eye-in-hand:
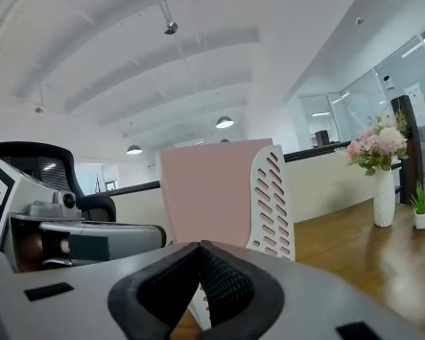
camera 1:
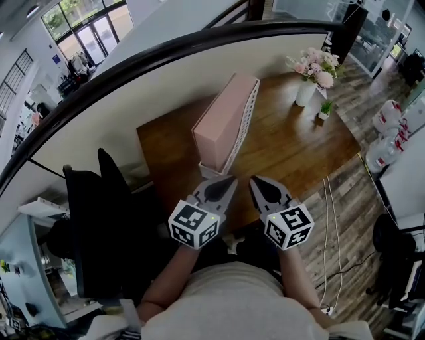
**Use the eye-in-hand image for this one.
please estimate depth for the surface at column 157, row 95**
3.53 metres

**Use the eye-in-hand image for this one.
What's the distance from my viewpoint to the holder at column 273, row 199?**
0.27 metres

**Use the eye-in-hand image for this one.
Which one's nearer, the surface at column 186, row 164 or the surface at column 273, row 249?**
the surface at column 186, row 164

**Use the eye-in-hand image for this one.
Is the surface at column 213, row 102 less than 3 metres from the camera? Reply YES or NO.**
NO

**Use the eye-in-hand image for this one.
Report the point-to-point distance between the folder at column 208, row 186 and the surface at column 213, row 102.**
4.62 metres

